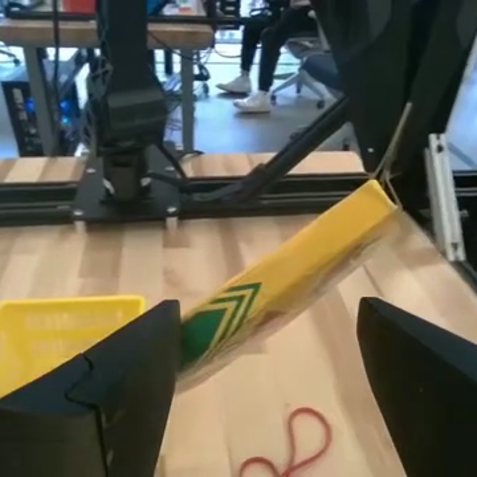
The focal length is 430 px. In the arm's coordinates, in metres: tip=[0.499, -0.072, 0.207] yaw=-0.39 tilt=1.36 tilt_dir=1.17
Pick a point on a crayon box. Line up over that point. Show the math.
Crayon box: pixel (286, 284)
Spot straight below the gripper: (275, 317)
Offset right in the picture ≈ 0.002 m
Offset up in the picture ≈ 0.002 m
Picture right, in the arm's axes = (cos(yaw), sin(yaw)) = (cos(-0.39), sin(-0.39)) = (0.925, -0.380)
Picture up, in the arm's axes = (-sin(yaw), cos(yaw)) = (0.380, 0.925)
Move = offset right × picture right + offset up × picture up = 0.002 × (0.925, -0.380) + 0.002 × (0.380, 0.925) = (0.003, 0.001) m
New position = tip + move = (0.499, -0.072) + (0.003, 0.001) = (0.502, -0.071) m
Distance to move = √(0.003² + 0.001²) = 0.003 m
Lined up already (within 0.02 m)? 0.003 < 0.02, so yes
